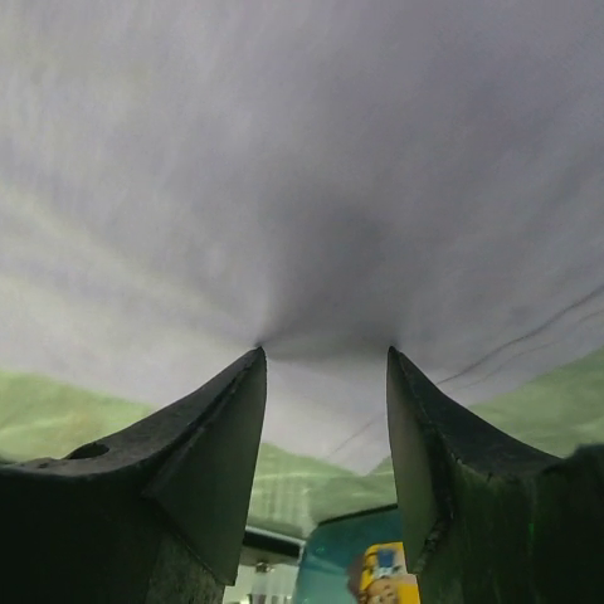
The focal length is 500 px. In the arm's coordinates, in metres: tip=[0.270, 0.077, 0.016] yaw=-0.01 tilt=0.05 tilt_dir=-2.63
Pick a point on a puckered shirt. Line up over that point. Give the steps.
Puckered shirt: at (332, 162)
Where the gripper would land: (325, 346)
Error right in the picture ≈ 0.003 m
Error up in the picture ≈ 0.068 m
Picture right, in the arm's axes = (cos(yaw), sin(yaw)) = (cos(-0.01), sin(-0.01)) = (1.000, -0.010)
Picture up, in the arm's axes = (-sin(yaw), cos(yaw)) = (0.010, 1.000)
Move = error right × picture right + error up × picture up = 0.003 × (1.000, -0.010) + 0.068 × (0.010, 1.000) = (0.004, 0.068) m
Goal = tip + move = (0.270, 0.077) + (0.004, 0.068) = (0.274, 0.145) m
Length of the move = √(0.004² + 0.068²) = 0.068 m
Already lined up (within 0.02 m)? 0.068 ≥ 0.02, so no
